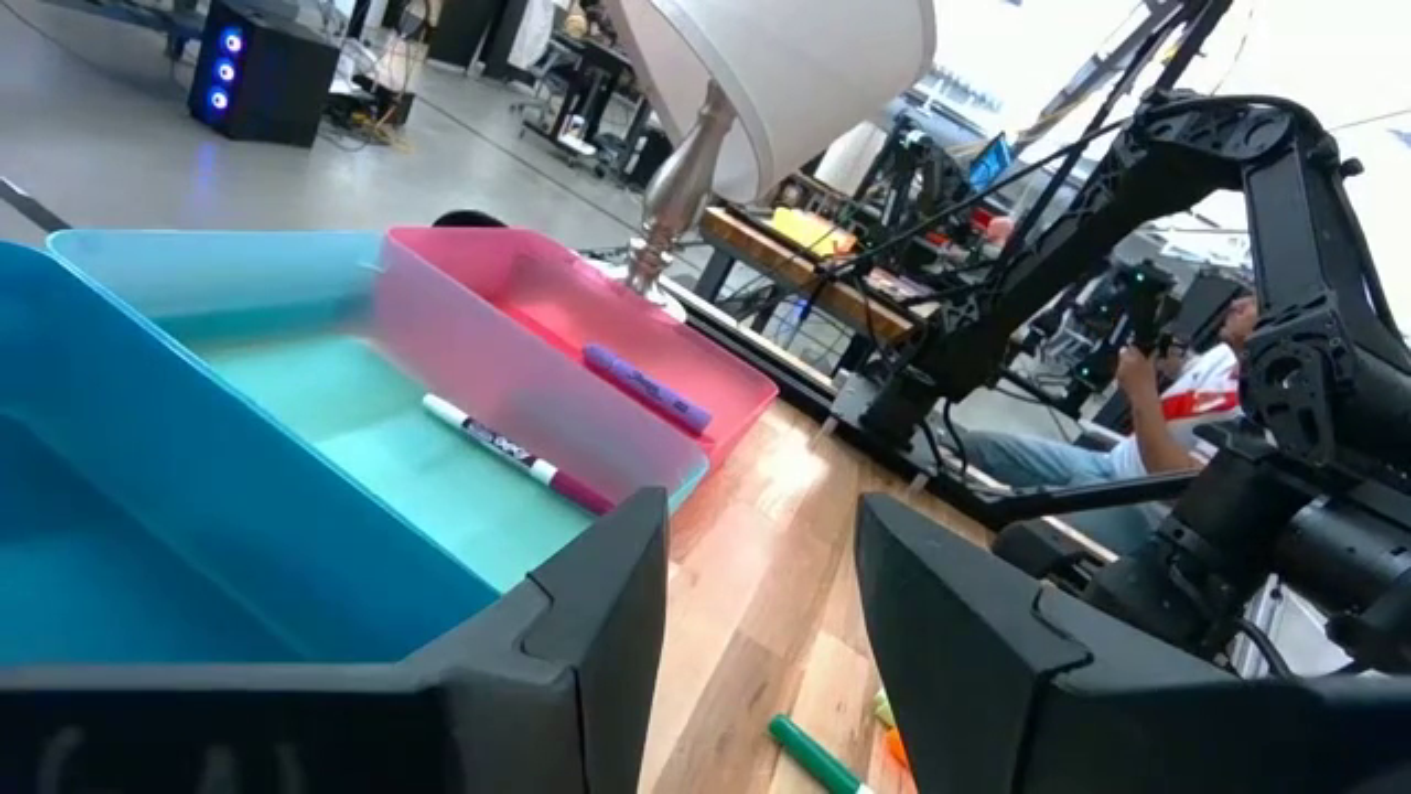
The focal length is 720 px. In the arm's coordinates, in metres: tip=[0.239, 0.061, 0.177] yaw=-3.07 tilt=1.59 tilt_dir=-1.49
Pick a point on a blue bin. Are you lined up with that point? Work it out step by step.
Blue bin: at (203, 550)
Spot straight below the gripper: below the picture
Offset right in the picture: about -0.136 m
Offset up in the picture: about 0.129 m
Picture right, in the arm's axes = (cos(yaw), sin(yaw)) = (cos(-3.07), sin(-3.07)) = (-0.997, -0.072)
Picture up, in the arm's axes = (-sin(yaw), cos(yaw)) = (0.072, -0.997)
Move = offset right * picture right + offset up * picture up = -0.136 * (-0.997, -0.072) + 0.129 * (0.072, -0.997) = (0.145, -0.119) m
New position = tip + move = (0.239, 0.061) + (0.145, -0.119) = (0.384, -0.058) m
Length of the move = sqrt(0.145^2 + (-0.119)^2) = 0.188 m
Lined up (within 0.02 m)? 0.188 >= 0.02, so no
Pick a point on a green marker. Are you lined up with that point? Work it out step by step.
Green marker: at (781, 726)
Spot straight below the gripper: below the picture
Offset right in the picture: about 0.109 m
Offset up in the picture: about 0.167 m
Picture right, in the arm's axes = (cos(yaw), sin(yaw)) = (cos(-3.07), sin(-3.07)) = (-0.997, -0.072)
Picture up, in the arm's axes = (-sin(yaw), cos(yaw)) = (0.072, -0.997)
Move = offset right * picture right + offset up * picture up = 0.109 * (-0.997, -0.072) + 0.167 * (0.072, -0.997) = (-0.097, -0.174) m
New position = tip + move = (0.239, 0.061) + (-0.097, -0.174) = (0.142, -0.113) m
Length of the move = sqrt((-0.097)^2 + (-0.174)^2) = 0.199 m
Lined up (within 0.02 m)? 0.199 >= 0.02, so no
